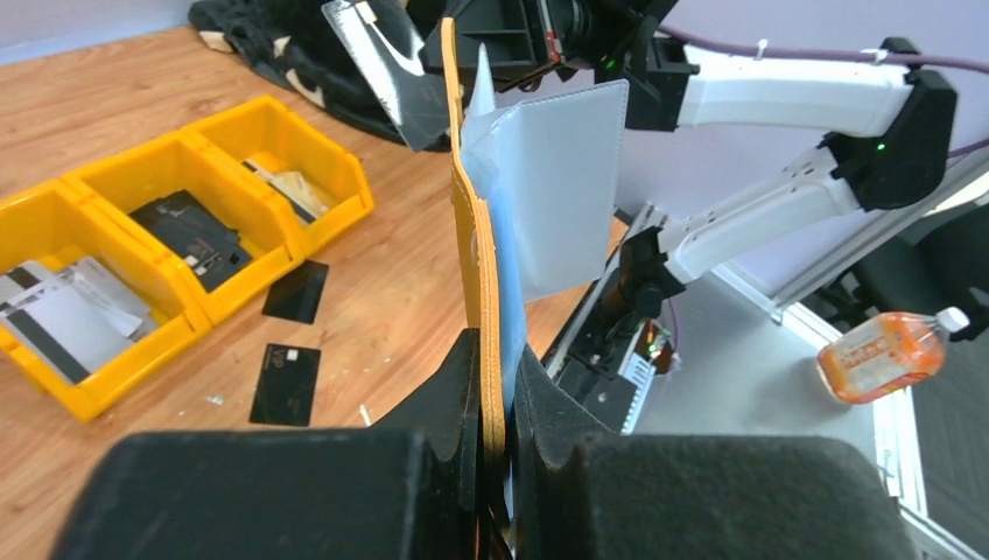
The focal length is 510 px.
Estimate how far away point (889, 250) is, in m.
2.195
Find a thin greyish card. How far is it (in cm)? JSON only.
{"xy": [373, 64], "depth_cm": 28.0}
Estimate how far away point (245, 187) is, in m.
0.512
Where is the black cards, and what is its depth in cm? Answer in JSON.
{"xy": [193, 233], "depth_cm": 51.9}
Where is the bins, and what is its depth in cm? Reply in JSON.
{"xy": [259, 273], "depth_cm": 50.7}
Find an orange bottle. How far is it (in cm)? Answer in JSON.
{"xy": [886, 354], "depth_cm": 72.8}
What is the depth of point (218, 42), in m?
0.714
